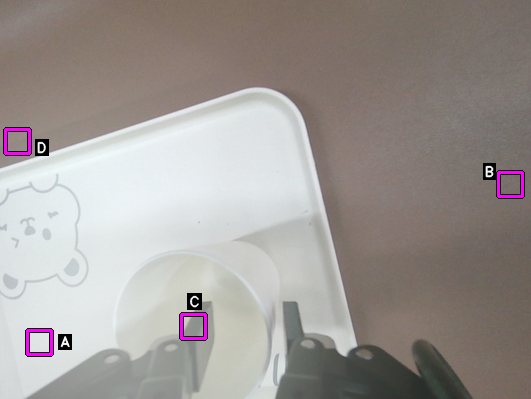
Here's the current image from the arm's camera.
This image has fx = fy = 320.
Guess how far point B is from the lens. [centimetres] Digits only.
19.0
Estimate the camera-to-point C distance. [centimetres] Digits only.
13.5
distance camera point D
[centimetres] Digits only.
26.0
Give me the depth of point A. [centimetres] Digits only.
26.5
